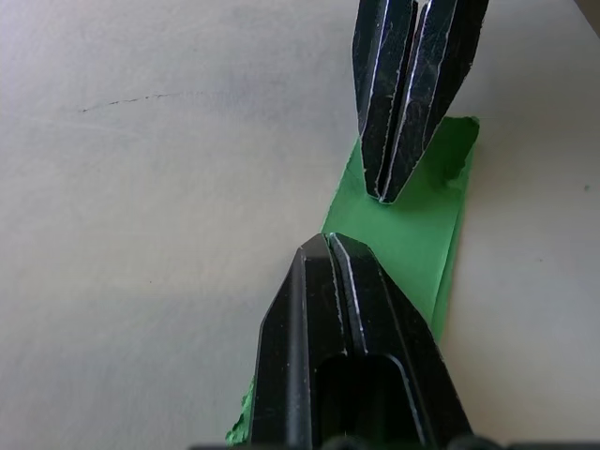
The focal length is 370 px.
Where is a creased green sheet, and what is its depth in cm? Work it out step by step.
Position in the image: (411, 233)
Edges: (331, 206), (458, 229)
Span in pixels = sqrt((458 - 331)^2 + (229 - 206)^2) = 129 px
True span ≈ 3.7 cm
Distance from the camera = focal length * true span / span in pixels = 370 * 3.7 / 129 = 10.6 cm
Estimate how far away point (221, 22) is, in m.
0.15
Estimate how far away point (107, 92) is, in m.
0.13
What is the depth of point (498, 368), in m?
0.09
